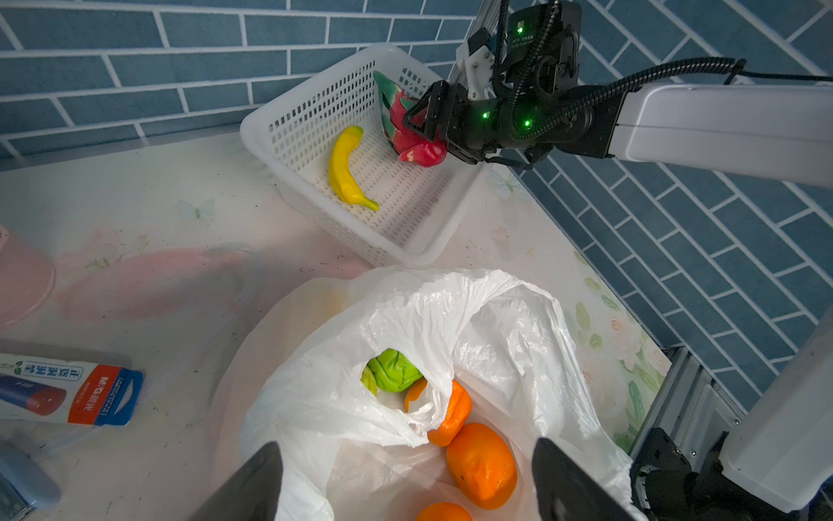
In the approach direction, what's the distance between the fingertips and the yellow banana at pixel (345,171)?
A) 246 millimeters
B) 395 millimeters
B

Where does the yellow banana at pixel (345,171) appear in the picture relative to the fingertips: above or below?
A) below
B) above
B

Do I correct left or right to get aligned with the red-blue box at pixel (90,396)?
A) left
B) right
A

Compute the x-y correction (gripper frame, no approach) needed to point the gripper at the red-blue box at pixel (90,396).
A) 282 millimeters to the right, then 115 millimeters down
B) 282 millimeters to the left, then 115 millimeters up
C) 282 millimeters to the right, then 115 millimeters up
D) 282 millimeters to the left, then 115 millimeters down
D

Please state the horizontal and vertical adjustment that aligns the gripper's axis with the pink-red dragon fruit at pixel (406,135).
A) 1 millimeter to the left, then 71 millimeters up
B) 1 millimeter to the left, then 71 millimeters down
A

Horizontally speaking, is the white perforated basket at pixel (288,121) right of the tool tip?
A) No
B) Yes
A

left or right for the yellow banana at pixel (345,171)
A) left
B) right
A

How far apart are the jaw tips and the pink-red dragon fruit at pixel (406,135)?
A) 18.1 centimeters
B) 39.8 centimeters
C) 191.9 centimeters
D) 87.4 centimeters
B

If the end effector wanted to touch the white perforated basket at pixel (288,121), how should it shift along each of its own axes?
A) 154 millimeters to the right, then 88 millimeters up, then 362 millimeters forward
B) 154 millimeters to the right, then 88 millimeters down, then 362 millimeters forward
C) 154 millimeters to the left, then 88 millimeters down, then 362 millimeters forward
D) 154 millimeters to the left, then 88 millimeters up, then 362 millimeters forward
D

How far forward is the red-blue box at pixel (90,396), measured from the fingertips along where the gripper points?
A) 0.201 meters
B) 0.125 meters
B

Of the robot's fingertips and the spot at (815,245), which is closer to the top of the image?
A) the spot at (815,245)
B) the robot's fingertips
A

